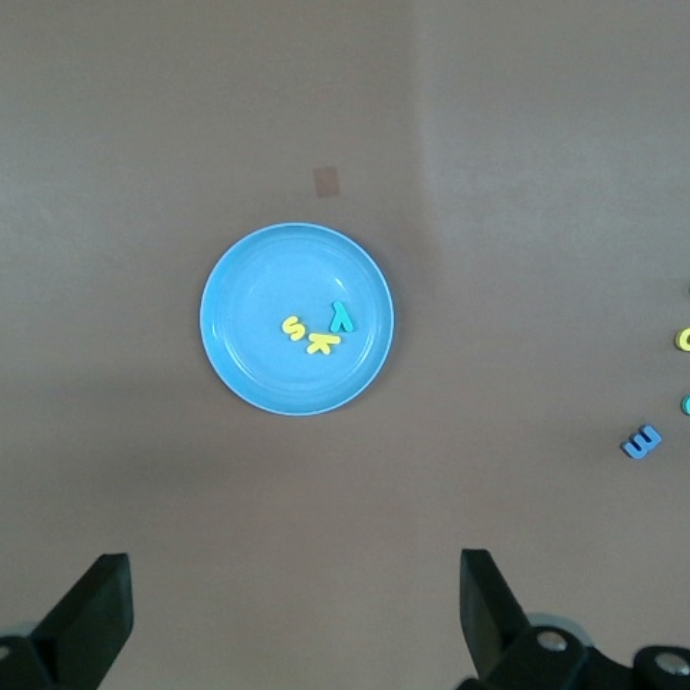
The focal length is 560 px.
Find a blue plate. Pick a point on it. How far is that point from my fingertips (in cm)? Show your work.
Where the fingertips would meet: pixel (298, 561), depth ≈ 16.4 cm
Blue plate: pixel (242, 352), depth ≈ 59.2 cm
Forward = object depth − fingertip depth = 59.2 − 16.4 = 42.8 cm
Right of the fingertips ≈ -8.7 cm
Down from the fingertips ≈ -6.0 cm
Distance = √(forward² + right² + down²) = √(42.8² + (-8.7)² + (-6.0)²) = 44.1 cm
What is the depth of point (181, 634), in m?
0.65
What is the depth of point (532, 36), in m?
0.55
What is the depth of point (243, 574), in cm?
63.6
